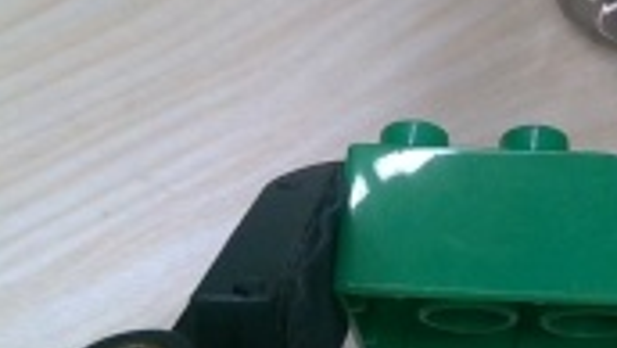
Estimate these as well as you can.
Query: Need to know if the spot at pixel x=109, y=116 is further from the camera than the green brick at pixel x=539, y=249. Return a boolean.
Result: true
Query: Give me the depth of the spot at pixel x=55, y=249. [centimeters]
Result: 17 centimeters
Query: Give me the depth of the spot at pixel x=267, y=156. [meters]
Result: 0.18 meters
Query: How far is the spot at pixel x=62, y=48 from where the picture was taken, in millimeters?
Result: 199 millimeters
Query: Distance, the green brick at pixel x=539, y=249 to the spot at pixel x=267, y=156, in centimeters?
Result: 10 centimeters
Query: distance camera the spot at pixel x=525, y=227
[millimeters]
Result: 84 millimeters
